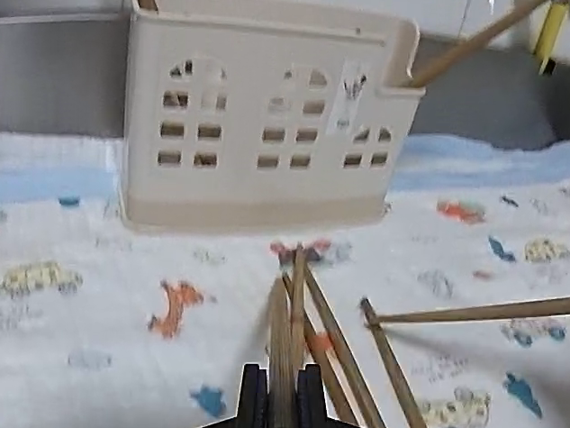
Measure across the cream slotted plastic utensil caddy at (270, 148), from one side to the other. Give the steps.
Physical size ≈ 15.2 cm
Edges: (265, 229), (280, 0)
Size in pixels = √((280 - 265)² + (229 - 0)²) = 229 px
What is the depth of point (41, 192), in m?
0.359
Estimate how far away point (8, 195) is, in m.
0.348
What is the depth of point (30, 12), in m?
0.352
